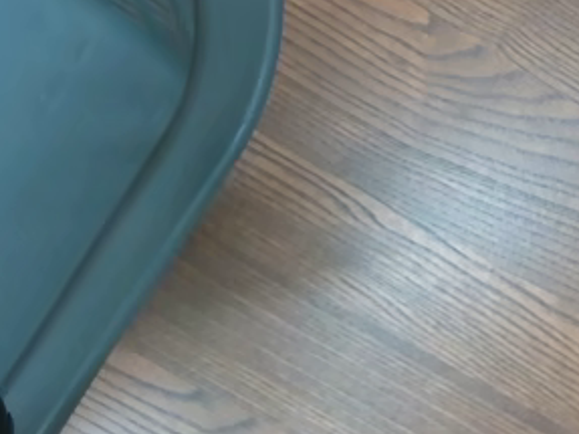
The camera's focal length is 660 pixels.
I want to know how far point <487, 219> is from point <430, 212>. Measure in centimetres.
=> 3.8 cm
Looking at this photo, what's the depth of point <430, 212> in centimetres?
=> 42.4 cm
Point <382, 103> and point <295, 307>: distance in centimetres?
=> 14.4 cm
Under 28 cm from the camera, point <396, 140>? True or false?
=> false
Estimate the distance that separates point <396, 140> and point <507, 170>. Measure in centimetres.
=> 7.7 cm
